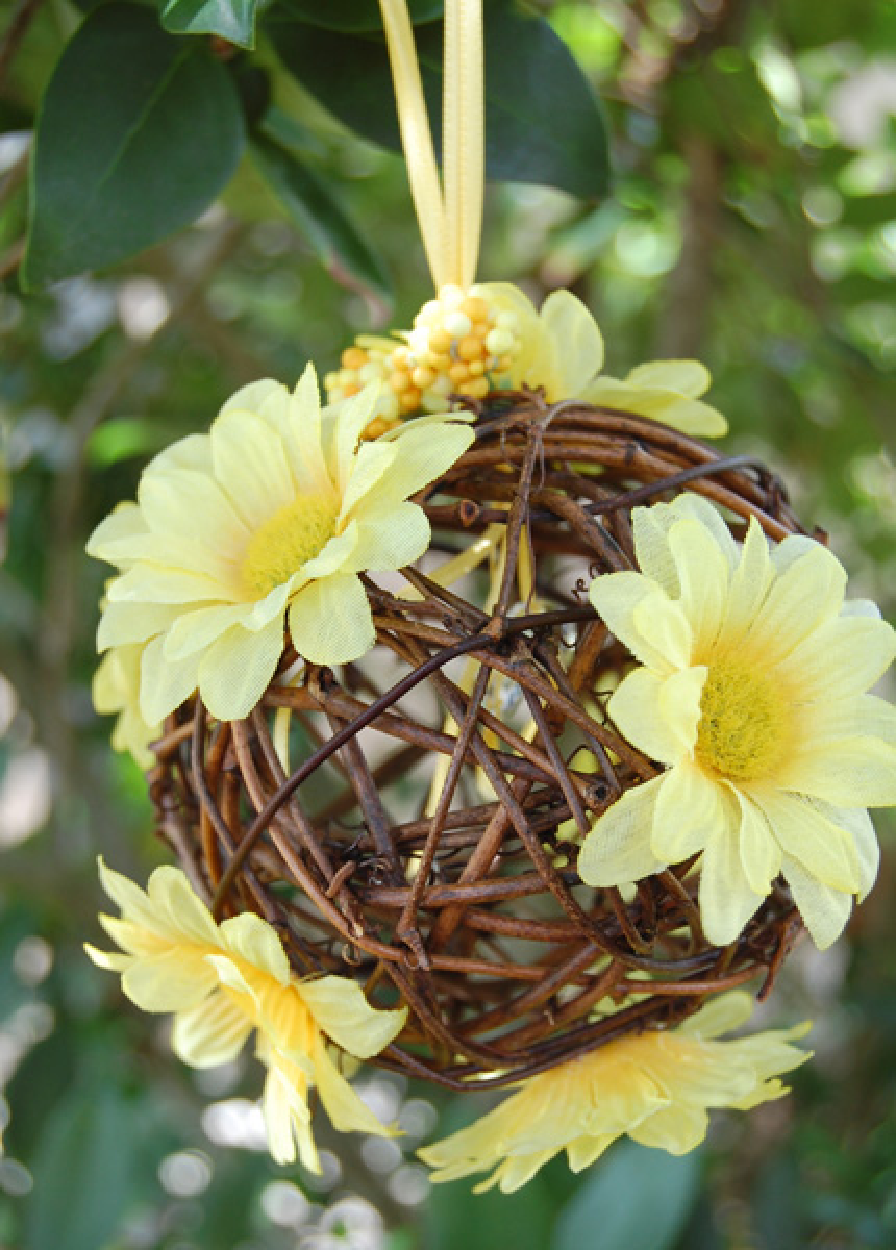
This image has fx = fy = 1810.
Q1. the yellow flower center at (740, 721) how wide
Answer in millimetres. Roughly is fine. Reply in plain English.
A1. Side to side, the width of the yellow flower center at (740, 721) is about 16 mm.

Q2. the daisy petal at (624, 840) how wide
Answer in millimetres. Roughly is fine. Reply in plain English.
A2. Side to side, the width of the daisy petal at (624, 840) is about 10 mm.

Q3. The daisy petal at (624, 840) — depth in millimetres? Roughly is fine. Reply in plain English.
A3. The picture puts the daisy petal at (624, 840) at a depth of 230 mm.

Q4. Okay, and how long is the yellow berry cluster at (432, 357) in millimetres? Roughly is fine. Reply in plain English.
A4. Taking its longest dimension, the yellow berry cluster at (432, 357) measures about 30 mm.

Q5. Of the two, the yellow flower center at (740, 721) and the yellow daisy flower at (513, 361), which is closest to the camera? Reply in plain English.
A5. Looking at the yellow flower center at (740, 721) and the yellow daisy flower at (513, 361), the camera sits closer to the yellow flower center.

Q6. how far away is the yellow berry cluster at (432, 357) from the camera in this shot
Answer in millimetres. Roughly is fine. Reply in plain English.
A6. The range from the camera to the yellow berry cluster at (432, 357) is 268 mm.

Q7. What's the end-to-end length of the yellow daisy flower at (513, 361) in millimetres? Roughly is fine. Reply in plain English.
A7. The longest measurement of the yellow daisy flower at (513, 361) is around 56 mm.

